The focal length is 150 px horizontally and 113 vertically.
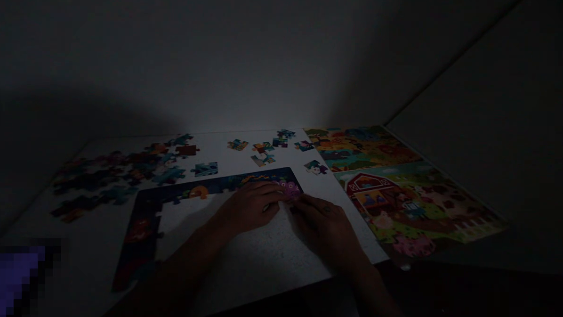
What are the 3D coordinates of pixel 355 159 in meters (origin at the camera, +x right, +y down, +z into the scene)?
(0.208, 0.003, 0.413)

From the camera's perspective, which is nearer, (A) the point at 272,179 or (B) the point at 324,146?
(A) the point at 272,179

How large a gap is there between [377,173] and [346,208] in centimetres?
16.7

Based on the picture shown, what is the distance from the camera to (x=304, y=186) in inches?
12.86

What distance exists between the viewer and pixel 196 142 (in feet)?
1.30

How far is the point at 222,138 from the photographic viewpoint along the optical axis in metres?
0.42

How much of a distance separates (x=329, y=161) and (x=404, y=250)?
26.0 cm

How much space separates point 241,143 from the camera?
1.343 feet

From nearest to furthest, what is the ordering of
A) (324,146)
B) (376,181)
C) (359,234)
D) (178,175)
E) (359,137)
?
(359,234)
(178,175)
(376,181)
(324,146)
(359,137)

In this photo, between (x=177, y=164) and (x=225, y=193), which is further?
(x=177, y=164)

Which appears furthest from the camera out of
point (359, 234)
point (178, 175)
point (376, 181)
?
point (376, 181)

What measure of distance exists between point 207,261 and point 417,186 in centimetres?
48.7

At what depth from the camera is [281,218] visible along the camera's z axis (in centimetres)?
27.2

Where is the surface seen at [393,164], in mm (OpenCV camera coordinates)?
(316, 24, 413)

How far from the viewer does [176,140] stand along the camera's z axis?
394 mm

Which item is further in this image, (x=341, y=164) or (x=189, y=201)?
(x=341, y=164)

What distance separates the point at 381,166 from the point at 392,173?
0.112 ft

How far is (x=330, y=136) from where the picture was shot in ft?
1.57

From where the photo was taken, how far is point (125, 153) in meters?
0.35

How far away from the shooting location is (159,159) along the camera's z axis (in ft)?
1.13

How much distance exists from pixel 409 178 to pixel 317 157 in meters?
0.25

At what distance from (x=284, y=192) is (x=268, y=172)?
74 millimetres

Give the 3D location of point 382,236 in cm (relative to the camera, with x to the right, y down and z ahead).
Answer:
(18.4, 18.9, 26.5)
